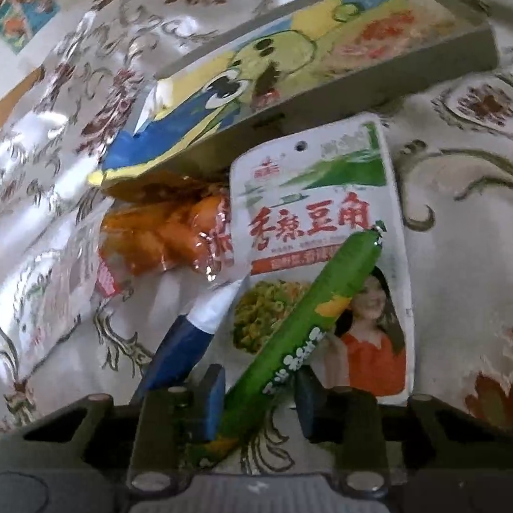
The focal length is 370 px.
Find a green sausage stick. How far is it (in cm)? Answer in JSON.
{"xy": [348, 268], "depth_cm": 15.5}
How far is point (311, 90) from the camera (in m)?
0.223
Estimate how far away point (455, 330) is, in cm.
13.3
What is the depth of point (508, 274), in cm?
12.7
